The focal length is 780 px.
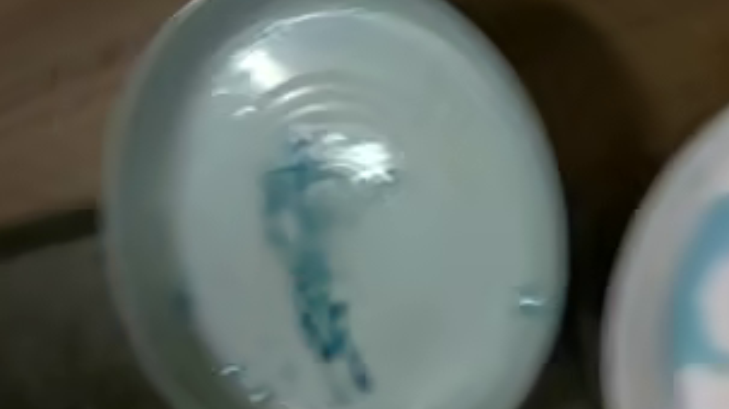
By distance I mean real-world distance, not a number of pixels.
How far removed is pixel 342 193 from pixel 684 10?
5.44 inches

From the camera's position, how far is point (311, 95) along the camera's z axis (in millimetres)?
292

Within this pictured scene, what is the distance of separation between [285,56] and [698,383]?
18.3 cm

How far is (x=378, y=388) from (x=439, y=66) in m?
0.12

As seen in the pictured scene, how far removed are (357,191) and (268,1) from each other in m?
0.07

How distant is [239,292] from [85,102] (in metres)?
0.13

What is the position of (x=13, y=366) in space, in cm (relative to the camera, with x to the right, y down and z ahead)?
(-16.3, 7.7, 41.0)

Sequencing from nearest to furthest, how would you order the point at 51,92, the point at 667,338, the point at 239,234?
the point at 667,338 < the point at 239,234 < the point at 51,92

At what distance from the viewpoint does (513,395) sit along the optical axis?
10.07 inches

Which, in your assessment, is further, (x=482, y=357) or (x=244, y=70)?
(x=244, y=70)

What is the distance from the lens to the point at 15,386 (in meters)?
0.41

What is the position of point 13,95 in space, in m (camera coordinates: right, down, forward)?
(-0.170, -0.055, 0.421)

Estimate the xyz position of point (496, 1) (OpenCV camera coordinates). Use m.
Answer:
(0.048, -0.074, 0.280)

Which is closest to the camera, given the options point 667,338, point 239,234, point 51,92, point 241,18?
point 667,338

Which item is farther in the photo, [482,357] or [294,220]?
[294,220]

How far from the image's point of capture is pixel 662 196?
0.731 feet

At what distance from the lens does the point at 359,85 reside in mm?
281

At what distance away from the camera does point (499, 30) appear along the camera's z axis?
0.28 m

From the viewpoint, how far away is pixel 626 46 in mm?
253

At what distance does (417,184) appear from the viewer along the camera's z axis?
0.28 m

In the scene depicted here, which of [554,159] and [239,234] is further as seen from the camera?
[239,234]

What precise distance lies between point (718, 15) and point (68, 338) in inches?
12.42

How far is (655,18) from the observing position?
24.7 cm
